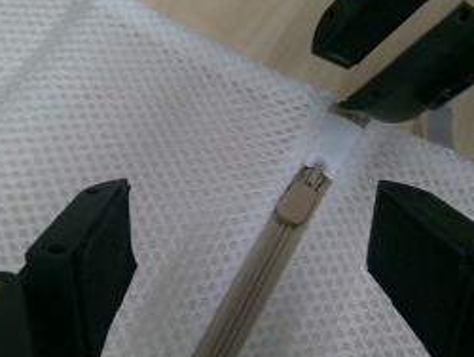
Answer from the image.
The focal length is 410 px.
The range from the camera to the beige zipper is 13.4 centimeters.
The range from the camera to the zipper slider is 15.3 centimeters.
The true width of the zipper slider is 1.2 centimeters.
A string stretched from the beige zipper at <222, 342> to the zipper slider at <300, 198> would measure 5.9 centimeters.
